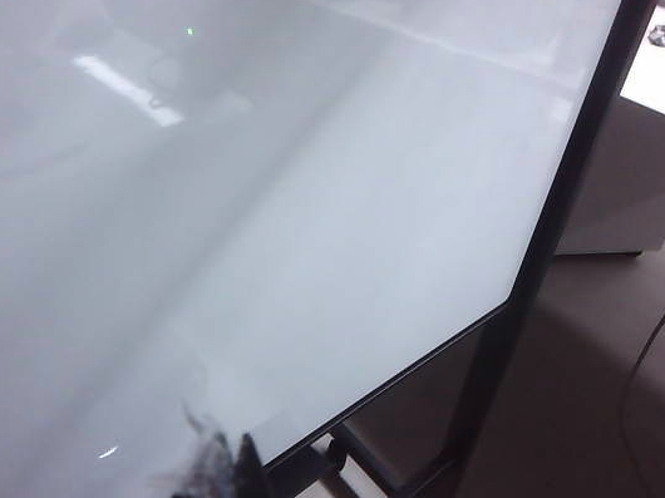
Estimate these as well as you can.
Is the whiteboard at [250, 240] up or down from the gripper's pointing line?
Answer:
down
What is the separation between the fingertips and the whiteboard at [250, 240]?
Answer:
approximately 26.4 centimeters
